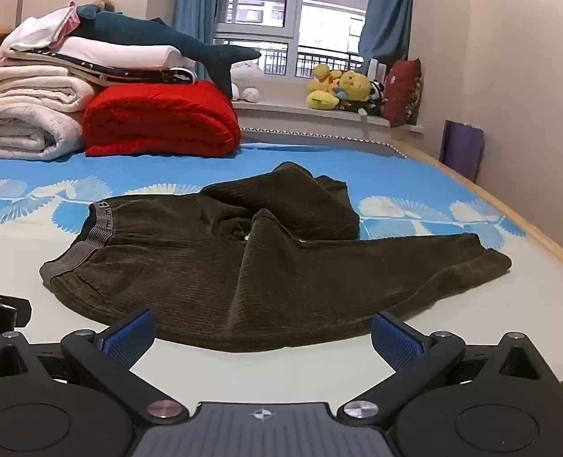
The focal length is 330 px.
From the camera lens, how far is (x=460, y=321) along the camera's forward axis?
0.47 meters

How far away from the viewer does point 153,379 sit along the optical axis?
1.070ft

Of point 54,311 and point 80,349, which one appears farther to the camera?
point 54,311

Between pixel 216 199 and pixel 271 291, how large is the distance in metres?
0.28

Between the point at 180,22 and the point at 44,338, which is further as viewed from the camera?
the point at 180,22

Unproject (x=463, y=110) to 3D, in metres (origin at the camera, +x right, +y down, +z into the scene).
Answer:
(1.020, -0.657, 1.580)

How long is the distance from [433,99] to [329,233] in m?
1.39

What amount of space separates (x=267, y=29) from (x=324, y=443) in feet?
8.64

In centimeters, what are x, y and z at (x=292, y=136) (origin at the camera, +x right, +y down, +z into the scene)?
(5.4, -44.1, 156.8)

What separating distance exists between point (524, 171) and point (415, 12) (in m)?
1.16

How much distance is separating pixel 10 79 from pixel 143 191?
0.90 metres

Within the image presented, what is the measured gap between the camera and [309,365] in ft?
1.24

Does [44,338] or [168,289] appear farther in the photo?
[168,289]

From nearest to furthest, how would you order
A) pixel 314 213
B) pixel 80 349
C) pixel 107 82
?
pixel 80 349, pixel 314 213, pixel 107 82

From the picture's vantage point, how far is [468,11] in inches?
54.34

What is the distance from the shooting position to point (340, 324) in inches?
16.88

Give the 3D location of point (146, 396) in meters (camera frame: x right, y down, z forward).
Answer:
(-0.027, 0.034, 0.058)

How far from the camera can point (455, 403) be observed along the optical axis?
0.05 metres

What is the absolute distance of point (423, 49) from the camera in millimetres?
1543

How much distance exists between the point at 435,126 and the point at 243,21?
1586mm

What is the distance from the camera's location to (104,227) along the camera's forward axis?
0.58m

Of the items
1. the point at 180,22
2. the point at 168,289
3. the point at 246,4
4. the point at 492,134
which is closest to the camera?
the point at 168,289

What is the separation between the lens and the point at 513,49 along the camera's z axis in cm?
112.6
